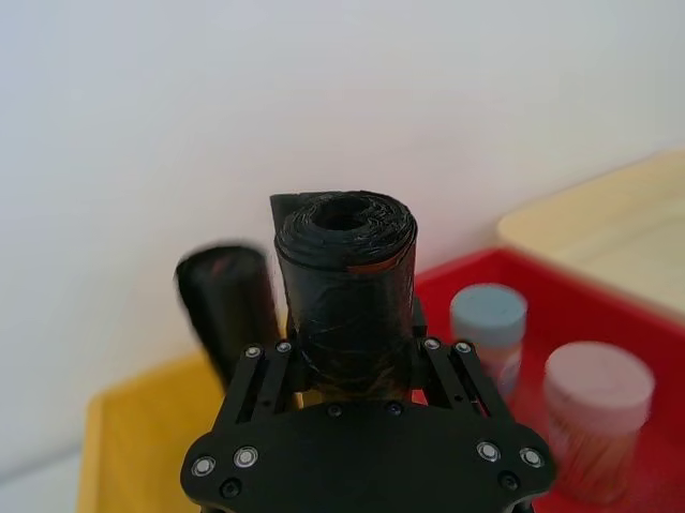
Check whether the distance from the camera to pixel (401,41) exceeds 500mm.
no
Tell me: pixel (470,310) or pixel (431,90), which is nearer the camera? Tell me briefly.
Pixel (470,310) is nearer.
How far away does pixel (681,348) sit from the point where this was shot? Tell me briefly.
Around 265mm.
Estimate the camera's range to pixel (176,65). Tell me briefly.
Its depth is about 261mm.
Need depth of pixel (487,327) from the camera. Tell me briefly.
Around 276mm.
